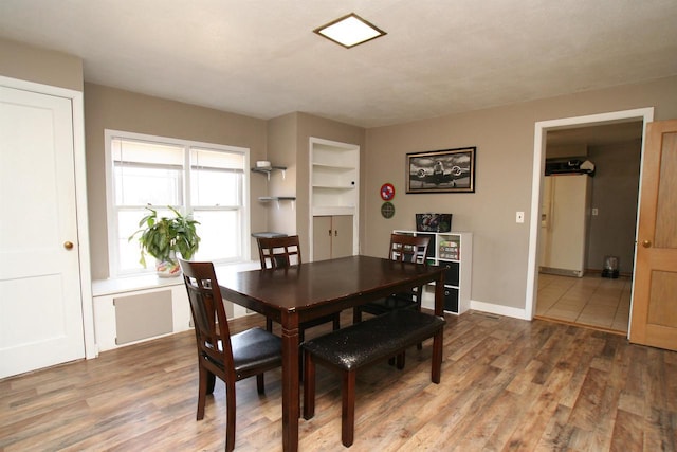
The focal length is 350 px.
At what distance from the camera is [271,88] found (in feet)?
10.9

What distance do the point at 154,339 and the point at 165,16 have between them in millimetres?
2672

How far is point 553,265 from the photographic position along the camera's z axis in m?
6.36

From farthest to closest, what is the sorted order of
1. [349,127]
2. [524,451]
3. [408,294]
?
[349,127], [408,294], [524,451]

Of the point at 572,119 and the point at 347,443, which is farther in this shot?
the point at 572,119

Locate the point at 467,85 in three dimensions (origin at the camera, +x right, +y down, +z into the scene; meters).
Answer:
(1.21, -1.32, 3.25)

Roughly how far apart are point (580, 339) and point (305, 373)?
2.79m

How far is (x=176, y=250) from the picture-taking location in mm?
3453

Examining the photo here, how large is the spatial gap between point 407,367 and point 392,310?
1.49 ft

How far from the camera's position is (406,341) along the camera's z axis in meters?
2.15

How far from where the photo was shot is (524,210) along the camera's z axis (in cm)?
383

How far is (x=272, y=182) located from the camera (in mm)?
4547

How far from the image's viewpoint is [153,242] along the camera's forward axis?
336 cm

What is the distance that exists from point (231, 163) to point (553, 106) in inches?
145

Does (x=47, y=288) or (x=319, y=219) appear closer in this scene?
(x=47, y=288)

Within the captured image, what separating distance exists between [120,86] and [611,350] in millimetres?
5092

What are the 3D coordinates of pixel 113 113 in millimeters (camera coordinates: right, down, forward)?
(-2182, -1088, 3350)

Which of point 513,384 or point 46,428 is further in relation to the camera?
point 513,384

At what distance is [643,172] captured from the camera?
3.04 metres

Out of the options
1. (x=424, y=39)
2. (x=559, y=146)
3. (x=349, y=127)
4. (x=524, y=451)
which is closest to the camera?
(x=524, y=451)

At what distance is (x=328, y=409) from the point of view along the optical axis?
2168mm

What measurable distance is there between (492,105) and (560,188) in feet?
11.0

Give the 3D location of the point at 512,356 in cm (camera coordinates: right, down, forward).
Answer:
(147, 110, 292)
